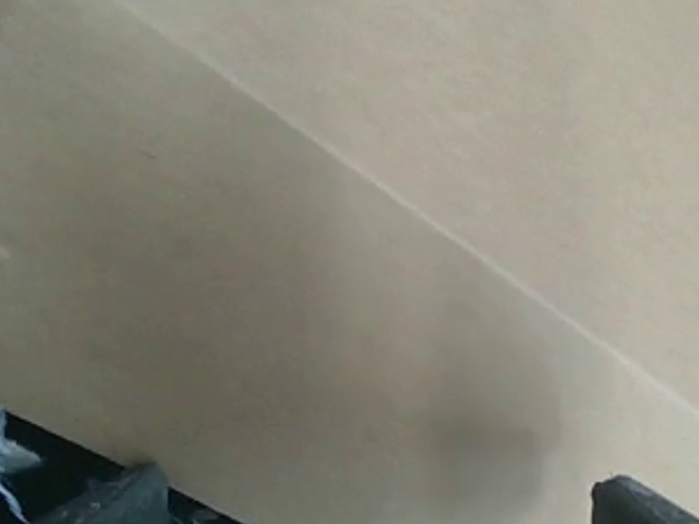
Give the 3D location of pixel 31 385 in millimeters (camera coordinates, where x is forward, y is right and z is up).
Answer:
(156, -55, -21)

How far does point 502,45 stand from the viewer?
6.81 inches

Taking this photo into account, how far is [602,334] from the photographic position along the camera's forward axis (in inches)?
7.05

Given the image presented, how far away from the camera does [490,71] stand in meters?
0.172

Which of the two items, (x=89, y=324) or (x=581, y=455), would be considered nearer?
(x=89, y=324)

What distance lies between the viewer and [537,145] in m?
0.175

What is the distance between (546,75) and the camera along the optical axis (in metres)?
0.176

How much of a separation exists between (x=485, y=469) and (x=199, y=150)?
8.3 cm

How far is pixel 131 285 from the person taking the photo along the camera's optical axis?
0.154 m

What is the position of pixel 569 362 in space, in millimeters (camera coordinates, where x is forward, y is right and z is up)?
(177, 44, -20)

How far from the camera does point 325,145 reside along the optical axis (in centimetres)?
16.0

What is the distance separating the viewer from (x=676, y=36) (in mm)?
200

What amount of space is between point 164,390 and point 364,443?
40 millimetres

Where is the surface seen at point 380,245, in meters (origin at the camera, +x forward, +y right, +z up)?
(0.165, 0.006, 0.003)

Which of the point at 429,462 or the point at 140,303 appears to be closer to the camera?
the point at 140,303

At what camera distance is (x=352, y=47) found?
0.531ft

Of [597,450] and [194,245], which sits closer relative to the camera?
[194,245]

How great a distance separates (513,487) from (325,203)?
0.071 meters
